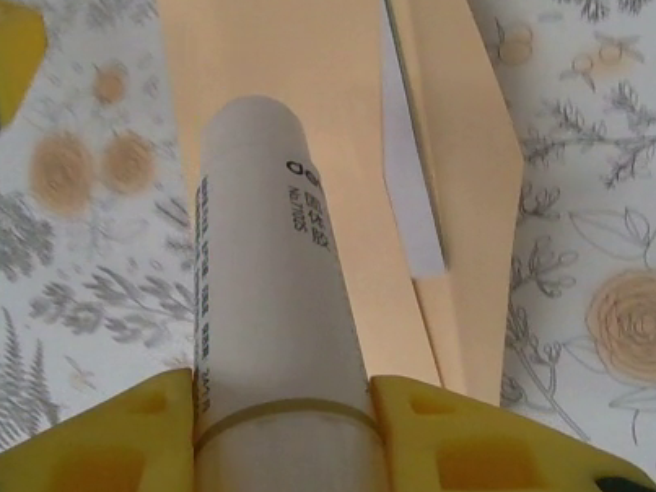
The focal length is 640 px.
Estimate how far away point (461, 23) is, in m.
0.231
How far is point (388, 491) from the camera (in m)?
0.071
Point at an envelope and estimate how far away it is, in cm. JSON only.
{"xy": [275, 8], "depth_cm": 26.0}
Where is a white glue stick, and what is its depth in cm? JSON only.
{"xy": [290, 473], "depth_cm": 6.7}
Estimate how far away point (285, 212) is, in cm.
10.3
